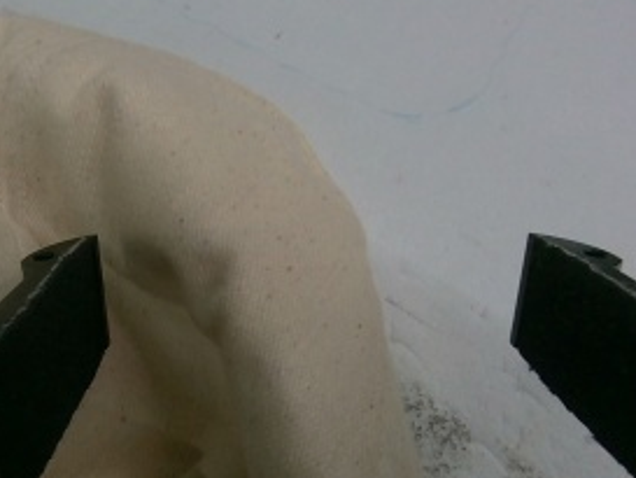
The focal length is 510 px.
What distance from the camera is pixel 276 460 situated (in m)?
0.080

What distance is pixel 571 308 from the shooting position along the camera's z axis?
0.090m

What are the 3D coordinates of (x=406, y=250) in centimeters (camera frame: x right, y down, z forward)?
(2.6, 0.3, 15.5)

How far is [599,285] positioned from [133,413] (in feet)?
0.315

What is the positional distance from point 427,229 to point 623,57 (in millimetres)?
137

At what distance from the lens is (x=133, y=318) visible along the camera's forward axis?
107 mm

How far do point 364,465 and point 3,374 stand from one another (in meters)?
0.055

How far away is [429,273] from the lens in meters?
0.152

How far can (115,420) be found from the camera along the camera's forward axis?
0.111 metres

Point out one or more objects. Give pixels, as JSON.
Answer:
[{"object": "cream bag", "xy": [229, 266]}]

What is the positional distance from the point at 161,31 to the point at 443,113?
109 mm

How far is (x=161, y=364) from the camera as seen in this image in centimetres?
11.3

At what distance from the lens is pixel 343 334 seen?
88 millimetres

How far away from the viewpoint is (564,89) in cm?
21.0

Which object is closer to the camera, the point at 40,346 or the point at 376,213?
the point at 40,346

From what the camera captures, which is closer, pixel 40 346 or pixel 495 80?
pixel 40 346

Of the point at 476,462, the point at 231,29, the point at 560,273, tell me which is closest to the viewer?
the point at 560,273

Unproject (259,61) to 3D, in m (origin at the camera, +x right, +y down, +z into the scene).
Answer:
(-0.022, -0.066, 0.187)
